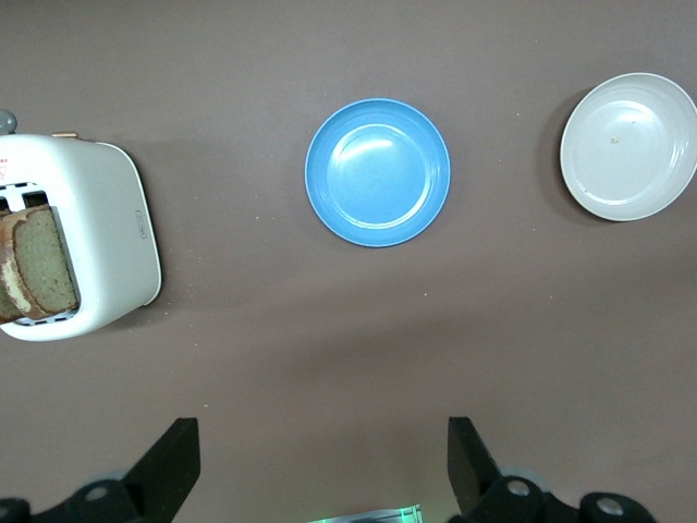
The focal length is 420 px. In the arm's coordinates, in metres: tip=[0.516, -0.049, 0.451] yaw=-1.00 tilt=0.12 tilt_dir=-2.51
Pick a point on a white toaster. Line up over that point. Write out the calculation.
White toaster: at (88, 180)
Spot straight below the gripper: (342, 242)
Offset right in the image ≈ -0.277 m
Offset up in the image ≈ 0.098 m
Image right, in the arm's axes = (cos(yaw), sin(yaw)) = (cos(-1.00), sin(-1.00)) = (0.540, -0.841)
Image up, in the arm's axes = (-sin(yaw), cos(yaw)) = (0.841, 0.540)
Move = offset right · image right + offset up · image up = -0.277 · (0.540, -0.841) + 0.098 · (0.841, 0.540) = (-0.067, 0.286) m
Goal = tip + move = (0.516, -0.049) + (-0.067, 0.286) = (0.449, 0.237) m
Distance to move = √((-0.067)² + 0.286²) = 0.294 m
Lined up before the move (within 0.02 m)? 0.294 ≥ 0.02, so no
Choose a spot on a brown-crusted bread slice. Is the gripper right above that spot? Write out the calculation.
Brown-crusted bread slice: at (35, 275)
Spot straight below the gripper: (342, 242)
Offset right in the image ≈ -0.292 m
Offset up in the image ≈ 0.009 m (measured in the arm's xy plane; from this camera angle, the point appears below the landing spot)
Image right, in the arm's axes = (cos(yaw), sin(yaw)) = (cos(-1.00), sin(-1.00)) = (0.540, -0.841)
Image up, in the arm's axes = (-sin(yaw), cos(yaw)) = (0.841, 0.540)
Move = offset right · image right + offset up · image up = -0.292 · (0.540, -0.841) + 0.009 · (0.841, 0.540) = (-0.150, 0.250) m
Goal = tip + move = (0.516, -0.049) + (-0.150, 0.250) = (0.366, 0.201) m
Distance to move = √((-0.150)² + 0.250²) = 0.292 m
Lined up (within 0.02 m)? 0.292 ≥ 0.02, so no
